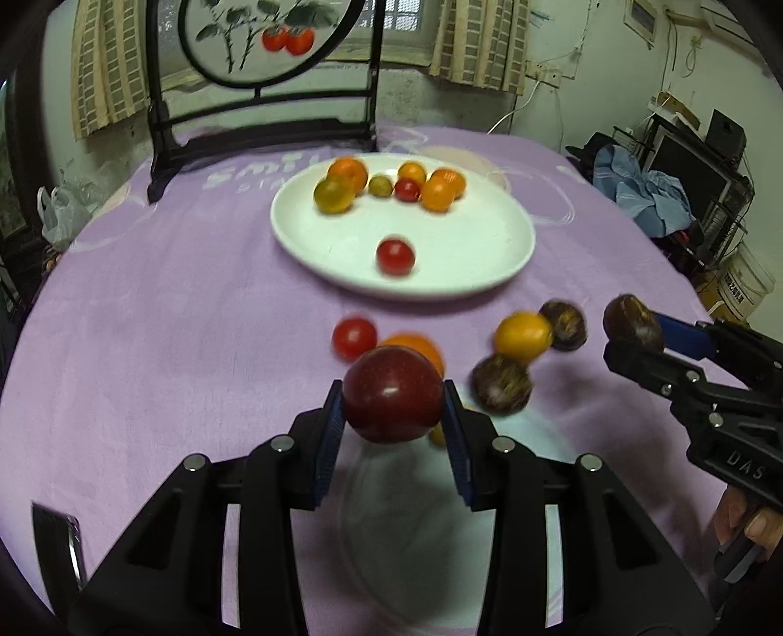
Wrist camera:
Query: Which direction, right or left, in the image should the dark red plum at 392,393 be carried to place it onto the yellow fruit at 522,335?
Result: right
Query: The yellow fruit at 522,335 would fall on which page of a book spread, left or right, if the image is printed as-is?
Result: right
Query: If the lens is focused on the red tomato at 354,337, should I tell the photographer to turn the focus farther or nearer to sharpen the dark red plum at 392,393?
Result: nearer
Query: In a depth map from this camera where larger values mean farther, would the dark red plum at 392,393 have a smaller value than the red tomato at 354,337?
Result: yes
